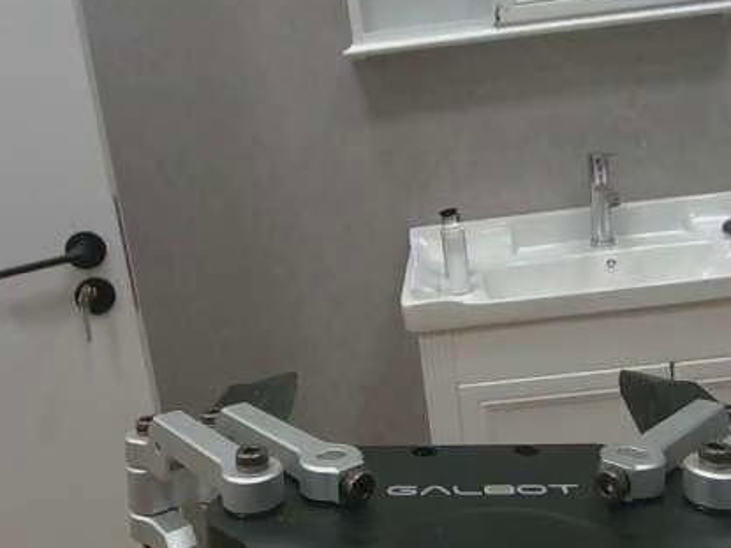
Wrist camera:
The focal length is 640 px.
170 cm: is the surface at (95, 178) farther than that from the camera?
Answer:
no
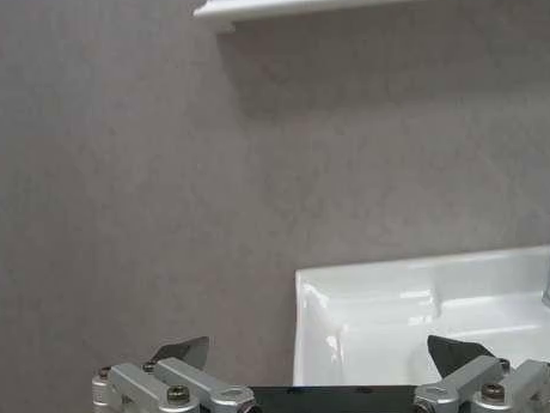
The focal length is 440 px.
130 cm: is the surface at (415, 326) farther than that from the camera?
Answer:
no
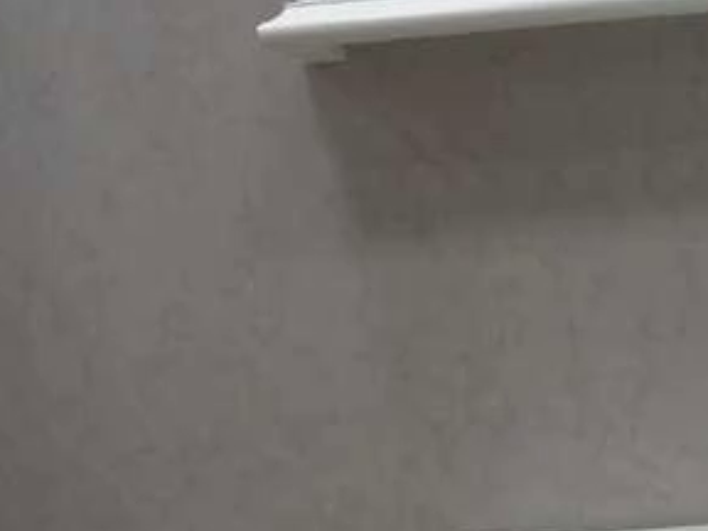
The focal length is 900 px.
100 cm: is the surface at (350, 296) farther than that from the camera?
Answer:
no
